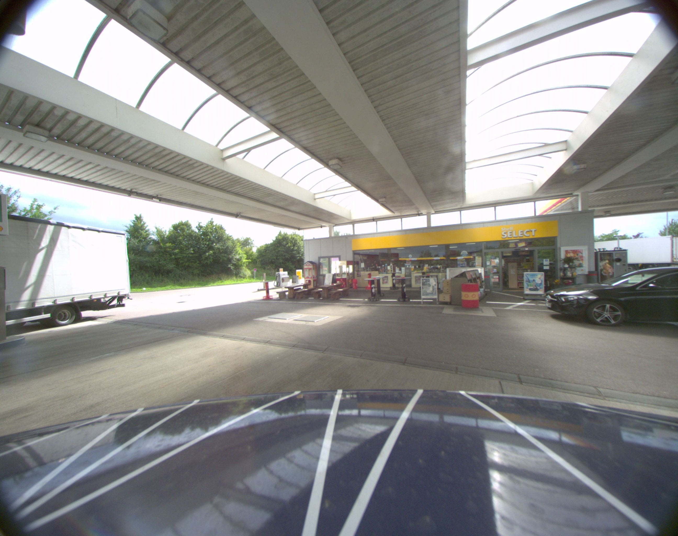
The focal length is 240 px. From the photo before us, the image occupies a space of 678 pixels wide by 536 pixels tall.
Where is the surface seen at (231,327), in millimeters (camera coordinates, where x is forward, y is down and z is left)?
(7670, 1810, 3515)

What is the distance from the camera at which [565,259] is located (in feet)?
38.7

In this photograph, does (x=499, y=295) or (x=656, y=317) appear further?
(x=499, y=295)

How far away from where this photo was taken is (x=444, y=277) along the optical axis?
1469 centimetres

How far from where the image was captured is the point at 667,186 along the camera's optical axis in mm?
10536

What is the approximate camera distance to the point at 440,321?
7397 millimetres

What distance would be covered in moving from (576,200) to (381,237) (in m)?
10.8

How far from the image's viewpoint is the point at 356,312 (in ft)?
31.6

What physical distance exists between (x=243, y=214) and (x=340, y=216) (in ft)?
19.2

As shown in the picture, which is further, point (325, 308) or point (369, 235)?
point (369, 235)

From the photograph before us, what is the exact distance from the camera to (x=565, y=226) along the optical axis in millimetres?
11913

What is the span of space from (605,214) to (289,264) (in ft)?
124

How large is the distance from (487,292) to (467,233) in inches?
139

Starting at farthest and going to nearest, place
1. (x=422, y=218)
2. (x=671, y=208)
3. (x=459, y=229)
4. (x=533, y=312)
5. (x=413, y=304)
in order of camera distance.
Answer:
(x=671, y=208) > (x=422, y=218) > (x=459, y=229) > (x=413, y=304) > (x=533, y=312)

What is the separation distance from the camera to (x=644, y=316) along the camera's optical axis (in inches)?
219

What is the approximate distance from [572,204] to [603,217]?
27.4ft

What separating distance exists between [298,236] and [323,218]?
3160cm

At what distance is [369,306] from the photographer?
36.5 feet

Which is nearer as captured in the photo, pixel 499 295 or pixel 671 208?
pixel 499 295

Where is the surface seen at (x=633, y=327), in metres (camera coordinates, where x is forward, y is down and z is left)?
(6.17, 1.46, -7.59)

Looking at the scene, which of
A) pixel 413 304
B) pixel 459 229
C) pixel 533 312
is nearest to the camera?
pixel 533 312

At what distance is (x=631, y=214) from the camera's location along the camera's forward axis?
58.2 feet

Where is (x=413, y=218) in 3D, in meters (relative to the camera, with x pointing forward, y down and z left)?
(15.76, -3.42, -4.86)
